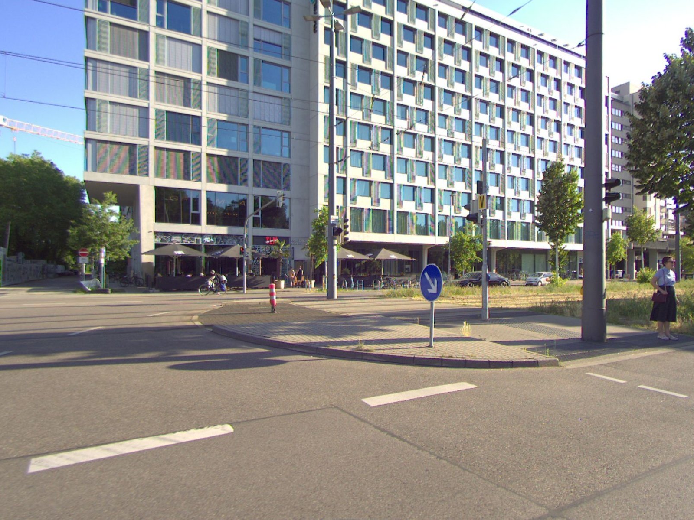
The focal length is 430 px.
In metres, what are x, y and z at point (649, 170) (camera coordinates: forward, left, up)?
(11.78, -8.36, 2.37)

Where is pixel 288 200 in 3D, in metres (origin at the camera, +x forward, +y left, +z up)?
(42.17, 5.80, 5.66)

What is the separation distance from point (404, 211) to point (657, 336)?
38.6m

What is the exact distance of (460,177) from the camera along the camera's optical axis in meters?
51.3

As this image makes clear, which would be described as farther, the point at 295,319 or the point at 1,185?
the point at 1,185

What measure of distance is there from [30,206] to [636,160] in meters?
88.0

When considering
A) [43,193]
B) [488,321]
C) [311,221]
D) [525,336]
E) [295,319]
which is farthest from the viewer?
[43,193]

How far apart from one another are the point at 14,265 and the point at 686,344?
54.6 metres

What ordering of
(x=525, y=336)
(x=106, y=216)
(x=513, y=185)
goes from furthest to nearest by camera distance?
(x=513, y=185)
(x=106, y=216)
(x=525, y=336)

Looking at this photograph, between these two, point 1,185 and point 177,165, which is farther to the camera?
point 1,185

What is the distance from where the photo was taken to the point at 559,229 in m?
26.2

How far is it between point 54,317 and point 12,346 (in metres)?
4.63

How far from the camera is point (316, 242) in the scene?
114 ft

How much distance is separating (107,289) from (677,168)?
1228 inches

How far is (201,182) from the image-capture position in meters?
37.9

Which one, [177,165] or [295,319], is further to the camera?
[177,165]

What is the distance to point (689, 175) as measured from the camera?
10965 millimetres

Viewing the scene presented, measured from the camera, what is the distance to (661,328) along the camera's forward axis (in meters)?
8.99

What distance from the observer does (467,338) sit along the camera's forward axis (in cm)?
751

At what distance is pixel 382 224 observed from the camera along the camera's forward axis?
45421 millimetres

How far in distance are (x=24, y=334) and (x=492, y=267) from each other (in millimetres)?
53876

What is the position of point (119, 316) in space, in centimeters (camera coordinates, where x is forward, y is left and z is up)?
(1108, 589, -141)

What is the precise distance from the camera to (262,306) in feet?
44.0
